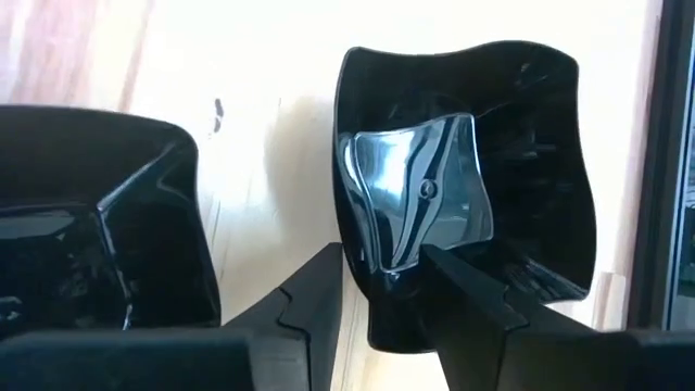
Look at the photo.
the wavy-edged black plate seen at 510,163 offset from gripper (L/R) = Right by 4 cm.
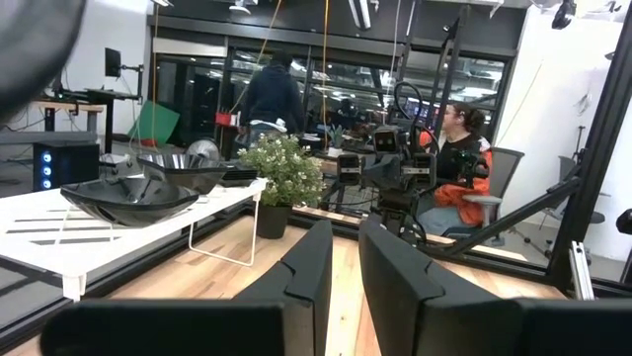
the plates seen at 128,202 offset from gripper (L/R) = Left by 18 cm.
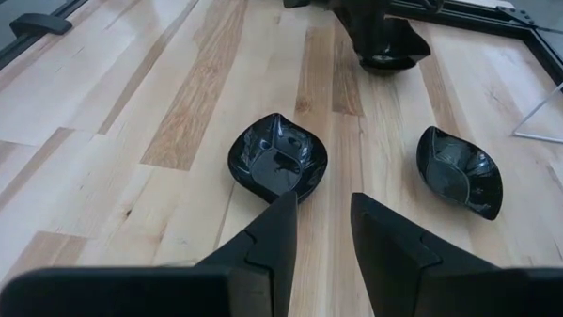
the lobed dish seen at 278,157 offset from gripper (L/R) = Left by 3 cm.
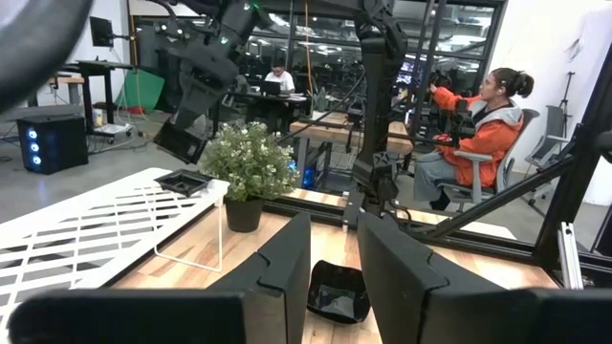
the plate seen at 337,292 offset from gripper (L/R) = Right by 3 cm.
